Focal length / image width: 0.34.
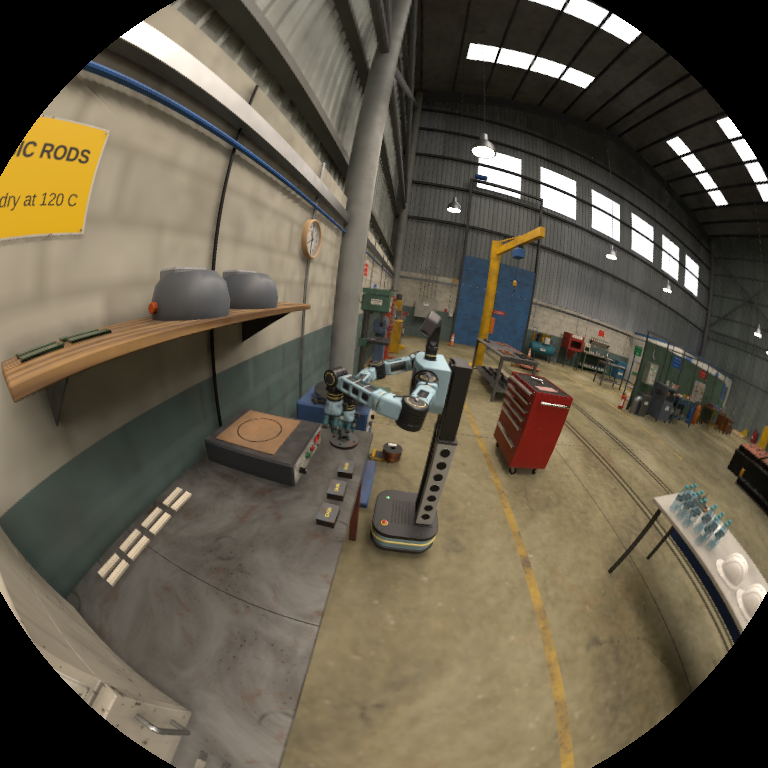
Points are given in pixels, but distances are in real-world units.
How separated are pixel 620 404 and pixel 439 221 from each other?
361.74 inches

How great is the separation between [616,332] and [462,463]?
13115mm

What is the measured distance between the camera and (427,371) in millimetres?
1134

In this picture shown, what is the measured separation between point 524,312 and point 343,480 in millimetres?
11123

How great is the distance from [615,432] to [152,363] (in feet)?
20.475

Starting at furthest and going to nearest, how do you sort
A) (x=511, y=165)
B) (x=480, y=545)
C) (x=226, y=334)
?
1. (x=511, y=165)
2. (x=480, y=545)
3. (x=226, y=334)

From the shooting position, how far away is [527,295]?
30.927 feet

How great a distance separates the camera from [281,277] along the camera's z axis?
1.431m

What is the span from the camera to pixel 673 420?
15.832 ft

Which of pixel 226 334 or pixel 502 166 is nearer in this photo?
pixel 226 334

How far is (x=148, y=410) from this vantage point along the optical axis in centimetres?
62.1

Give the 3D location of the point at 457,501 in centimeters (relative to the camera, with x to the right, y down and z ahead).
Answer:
(64.4, 103.0, 208.8)

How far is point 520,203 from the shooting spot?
8.317 metres

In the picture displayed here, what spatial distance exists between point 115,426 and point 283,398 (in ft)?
4.294

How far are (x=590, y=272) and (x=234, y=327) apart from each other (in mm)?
13972

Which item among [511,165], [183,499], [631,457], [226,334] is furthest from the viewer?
[511,165]

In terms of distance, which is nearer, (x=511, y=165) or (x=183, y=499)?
(x=183, y=499)

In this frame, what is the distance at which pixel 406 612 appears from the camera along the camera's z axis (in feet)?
3.634

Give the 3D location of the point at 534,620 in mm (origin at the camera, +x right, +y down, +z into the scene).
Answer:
(936, 1471, 964)

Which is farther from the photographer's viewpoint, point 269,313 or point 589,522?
point 589,522

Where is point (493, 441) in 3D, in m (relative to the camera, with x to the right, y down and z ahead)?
(1.422, 0.747, 3.160)

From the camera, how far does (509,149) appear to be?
24.609 ft

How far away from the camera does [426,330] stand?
3.817ft
